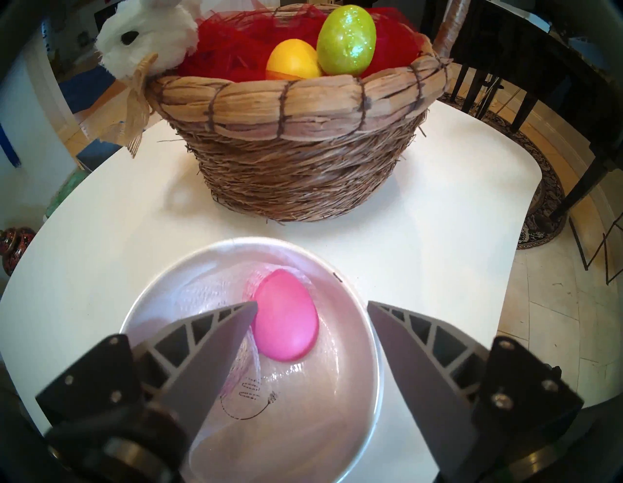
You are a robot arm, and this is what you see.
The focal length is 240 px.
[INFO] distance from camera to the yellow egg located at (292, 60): 5 in
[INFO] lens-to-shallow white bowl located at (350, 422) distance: 4 in
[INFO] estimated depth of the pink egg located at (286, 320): 5 in
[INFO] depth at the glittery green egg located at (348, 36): 5 in
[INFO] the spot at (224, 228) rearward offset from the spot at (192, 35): 4 in
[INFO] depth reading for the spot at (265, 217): 8 in
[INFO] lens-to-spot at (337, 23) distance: 4 in
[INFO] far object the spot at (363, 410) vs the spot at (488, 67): the spot at (488, 67)
